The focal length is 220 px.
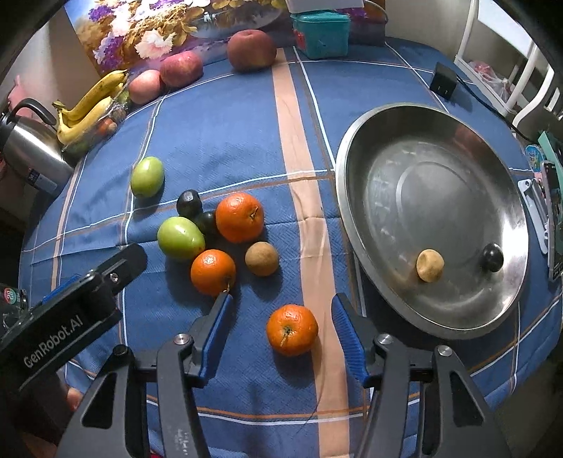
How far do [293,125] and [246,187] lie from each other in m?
0.09

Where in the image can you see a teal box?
[322, 33]

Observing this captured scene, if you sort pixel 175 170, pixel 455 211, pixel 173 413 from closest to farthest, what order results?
1. pixel 173 413
2. pixel 455 211
3. pixel 175 170

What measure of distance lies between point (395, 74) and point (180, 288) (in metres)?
0.41

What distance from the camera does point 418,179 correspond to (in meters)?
0.18

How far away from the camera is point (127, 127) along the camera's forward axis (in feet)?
0.90

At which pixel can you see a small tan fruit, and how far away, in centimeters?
(430, 264), 13.7 centimeters

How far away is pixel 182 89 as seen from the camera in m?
0.27

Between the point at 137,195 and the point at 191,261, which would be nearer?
the point at 191,261

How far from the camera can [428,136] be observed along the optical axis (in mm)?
181

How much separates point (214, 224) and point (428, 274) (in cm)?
17.6

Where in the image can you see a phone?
[555,218]

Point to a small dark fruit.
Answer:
[493, 258]

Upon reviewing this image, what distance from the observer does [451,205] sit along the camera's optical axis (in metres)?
0.17

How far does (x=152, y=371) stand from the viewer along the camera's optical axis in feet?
0.20

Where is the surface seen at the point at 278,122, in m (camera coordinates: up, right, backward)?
(0.132, -0.002, -0.212)

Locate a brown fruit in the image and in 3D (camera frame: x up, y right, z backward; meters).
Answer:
[262, 258], at (-0.011, -0.013, -0.158)

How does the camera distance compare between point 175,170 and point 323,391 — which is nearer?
point 323,391

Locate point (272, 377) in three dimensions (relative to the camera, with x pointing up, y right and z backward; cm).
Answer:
(-10.8, -0.6, -14.9)

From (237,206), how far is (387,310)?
0.14 m

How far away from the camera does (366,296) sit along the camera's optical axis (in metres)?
0.16

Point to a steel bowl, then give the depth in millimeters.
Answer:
(352, 169), 164 millimeters

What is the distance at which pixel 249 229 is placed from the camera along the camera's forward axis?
16.1 centimetres
